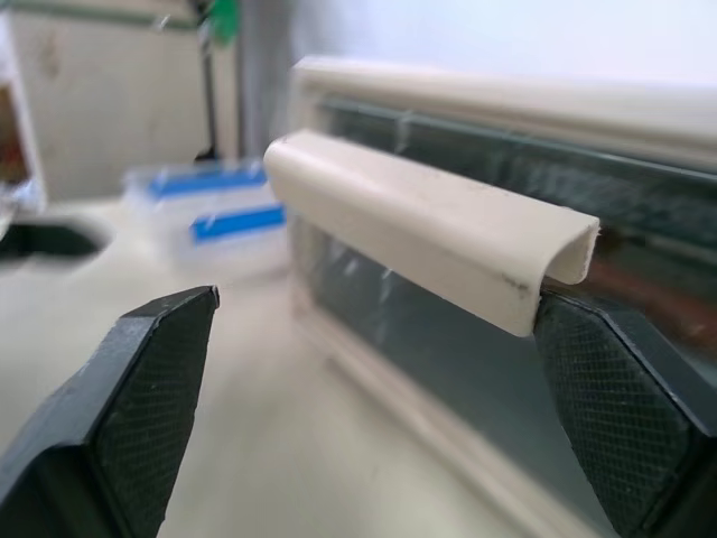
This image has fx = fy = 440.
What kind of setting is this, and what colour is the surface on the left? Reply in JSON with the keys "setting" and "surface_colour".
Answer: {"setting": "indoors", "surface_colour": "off-white"}
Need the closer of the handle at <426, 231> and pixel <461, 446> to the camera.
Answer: The handle at <426, 231>
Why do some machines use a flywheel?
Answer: A flywheel stores rotational energy and helps keep a machine's speed steady.
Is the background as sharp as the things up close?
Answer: No, the background is clearly blurred while the nearer things are sharper.
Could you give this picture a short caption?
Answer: Gripper reaching a cream-coloured handle
